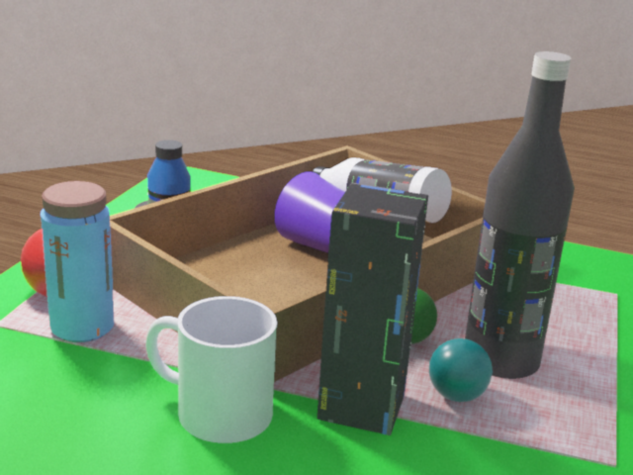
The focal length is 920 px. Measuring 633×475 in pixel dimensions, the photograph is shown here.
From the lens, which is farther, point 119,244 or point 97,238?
point 119,244

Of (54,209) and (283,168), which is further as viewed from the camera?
(283,168)

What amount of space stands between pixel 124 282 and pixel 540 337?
42.6 centimetres

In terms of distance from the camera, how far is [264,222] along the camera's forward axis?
1.134 meters

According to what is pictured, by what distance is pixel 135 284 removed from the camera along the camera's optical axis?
0.943 meters

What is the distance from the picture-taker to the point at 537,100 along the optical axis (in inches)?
30.68

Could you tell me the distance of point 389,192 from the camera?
2.457 ft

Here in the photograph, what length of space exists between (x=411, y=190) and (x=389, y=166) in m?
0.055

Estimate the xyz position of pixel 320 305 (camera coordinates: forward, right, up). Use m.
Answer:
(0.852, 0.004, -0.063)

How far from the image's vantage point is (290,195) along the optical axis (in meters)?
1.054

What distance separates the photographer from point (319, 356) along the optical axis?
0.880 m

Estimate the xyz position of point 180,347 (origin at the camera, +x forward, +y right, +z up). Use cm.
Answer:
(75.1, -11.1, -9.0)

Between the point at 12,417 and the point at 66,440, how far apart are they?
6.0 centimetres

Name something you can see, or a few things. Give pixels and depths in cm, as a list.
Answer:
- box (370, 305): 73.4 cm
- bottle (523, 231): 80.4 cm
- mug (221, 374): 73.4 cm
- jar (77, 260): 84.0 cm

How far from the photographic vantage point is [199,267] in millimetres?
1030

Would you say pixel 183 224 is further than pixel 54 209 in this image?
Yes

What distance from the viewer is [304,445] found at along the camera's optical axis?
2.515 feet

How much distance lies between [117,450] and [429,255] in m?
0.383
